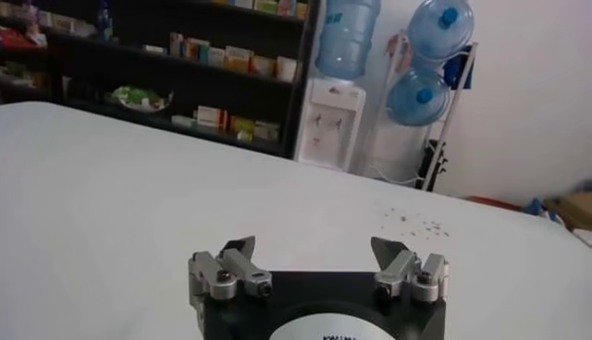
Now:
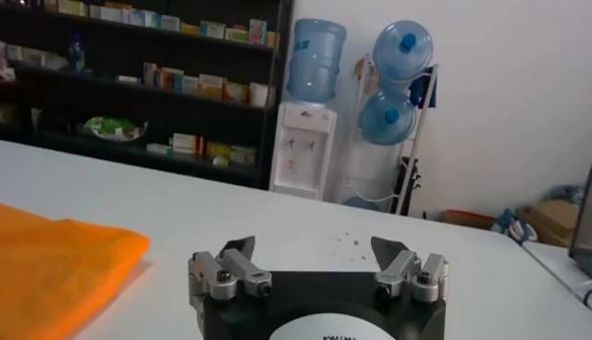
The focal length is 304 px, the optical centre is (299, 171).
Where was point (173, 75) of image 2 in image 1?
[199, 46]
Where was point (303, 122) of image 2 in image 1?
[331, 99]
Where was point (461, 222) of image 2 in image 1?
hidden
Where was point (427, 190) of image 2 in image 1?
[452, 175]
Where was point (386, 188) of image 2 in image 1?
[410, 171]
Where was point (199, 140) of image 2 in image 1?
[223, 114]
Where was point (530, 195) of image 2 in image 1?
[561, 186]
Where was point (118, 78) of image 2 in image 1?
[145, 48]
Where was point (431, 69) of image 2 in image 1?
[469, 48]
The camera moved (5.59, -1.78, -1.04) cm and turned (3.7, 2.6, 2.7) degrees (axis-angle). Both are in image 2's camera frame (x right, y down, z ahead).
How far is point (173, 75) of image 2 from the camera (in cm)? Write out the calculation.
Match in image 1: (199, 46)
Lens distortion: small
With the camera's turn undone = (199, 46) rotated by (-3.7, -2.6, -2.7) degrees = (181, 72)
Disparity in x = 181 - 173 = 8 px, too small to triangulate
Depth by eye ≈ 183.9 cm
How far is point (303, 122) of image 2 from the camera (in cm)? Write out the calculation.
Match in image 1: (331, 99)
Lens distortion: small
With the camera's turn undone = (331, 99) rotated by (-3.7, -2.6, -2.7) degrees = (314, 119)
Disparity in x = 314 - 303 = 11 px
Pixels from centre = 314 - 299 = 15 px
Depth = (focal length × move right - pixels from centre × move ahead) / disparity = (304 × 5.59 - 15 × (-1.04)) / 11 = (1699.36 - (-15.6)) / 11 = 1714.96 / 11 = 155.9 cm
